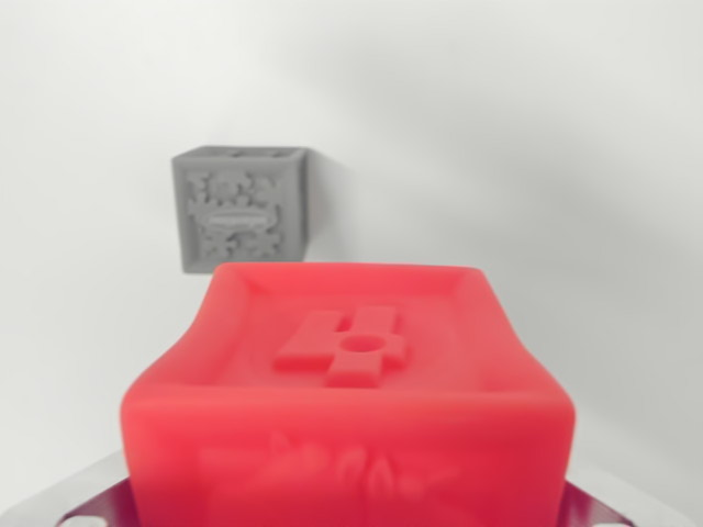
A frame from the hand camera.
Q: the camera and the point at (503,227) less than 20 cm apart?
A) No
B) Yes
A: A)
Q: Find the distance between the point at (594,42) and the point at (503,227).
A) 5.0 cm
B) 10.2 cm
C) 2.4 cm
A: B)
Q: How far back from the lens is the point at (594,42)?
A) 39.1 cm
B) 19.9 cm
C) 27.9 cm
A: C)
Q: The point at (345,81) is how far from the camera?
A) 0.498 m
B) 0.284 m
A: B)
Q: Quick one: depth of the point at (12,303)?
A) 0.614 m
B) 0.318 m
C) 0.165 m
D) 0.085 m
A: B)
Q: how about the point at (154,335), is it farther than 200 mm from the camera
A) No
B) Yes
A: B)
